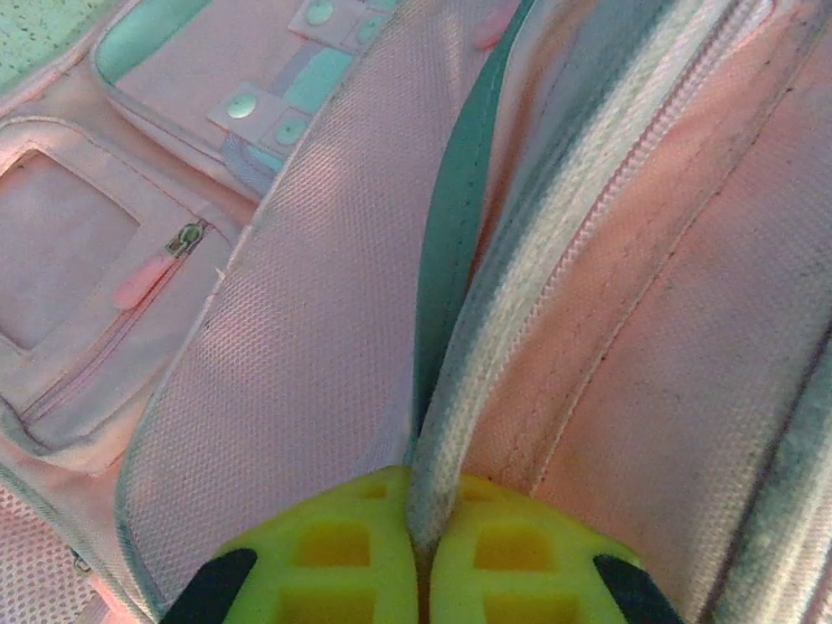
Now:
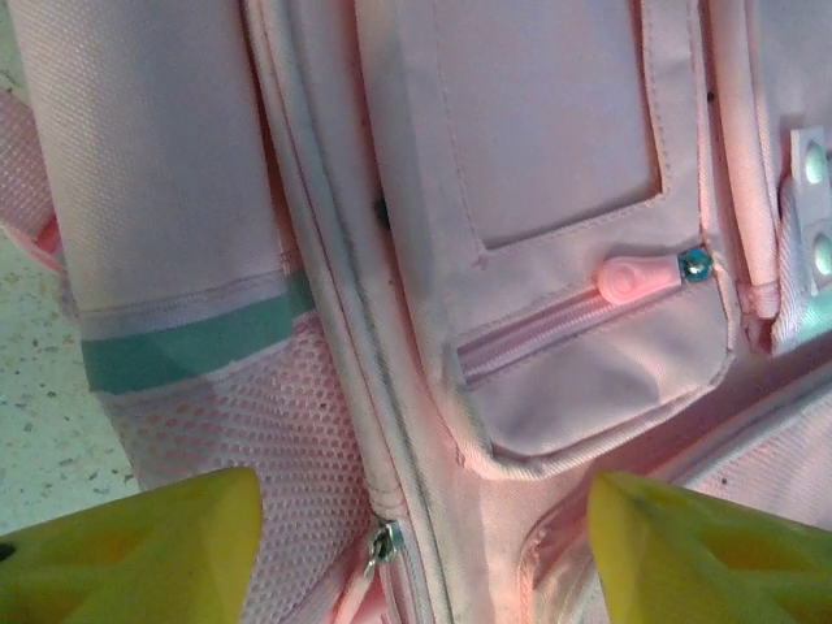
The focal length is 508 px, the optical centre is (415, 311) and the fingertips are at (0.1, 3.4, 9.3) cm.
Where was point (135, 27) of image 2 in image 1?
out of view
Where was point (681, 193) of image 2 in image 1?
[155, 212]
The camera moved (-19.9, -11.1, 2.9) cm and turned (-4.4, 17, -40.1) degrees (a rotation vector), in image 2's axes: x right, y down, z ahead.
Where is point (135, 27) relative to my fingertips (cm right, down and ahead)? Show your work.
Match in image 1: out of view, so can't triangulate
Estimated depth ≈ 8.9 cm
Right of the camera = (x - centre x) · depth / focal length = (135 - 415) · 8.9 / 508 = -4.9 cm
Down from the camera = (y - centre y) · depth / focal length = (27 - 311) · 8.9 / 508 = -5.0 cm
Offset = (right, down, depth) - fingertips = (-4.9, -5.0, 8.9) - (0.1, 3.4, 9.3) = (-5.0, -8.4, -0.4) cm
If I closed now, would that point be between the fingertips? no
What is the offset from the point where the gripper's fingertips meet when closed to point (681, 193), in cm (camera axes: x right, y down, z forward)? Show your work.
Match in image 1: (155, 212)
Lens distortion: small
Corrected for the turn = (155, 212) rotated by (4.4, -17, 40.1) degrees = (109, -88)
Parallax in x = 109 - 681 = -572 px
Pixels from centre = 109 - 415 = -306 px
Depth = (focal length · move right - pixels from centre · move ahead) / parallax = (508 · (-19.9) - (-306) · 2.9) / (-572) = (-10109.2 - (-887.4)) / (-572) = -9221.8 / (-572) = 16.1 cm
Right of the camera = (x - centre x) · depth / focal length = (681 - 415) · 16.1 / 508 = 8.4 cm
Down from the camera = (y - centre y) · depth / focal length = (193 - 311) · 16.1 / 508 = -3.7 cm
Offset = (right, down, depth) - fingertips = (8.4, -3.7, 16.1) - (0.1, 3.4, 9.3) = (8.3, -7.1, 6.8) cm
If I closed now, would that point be between the fingertips? no
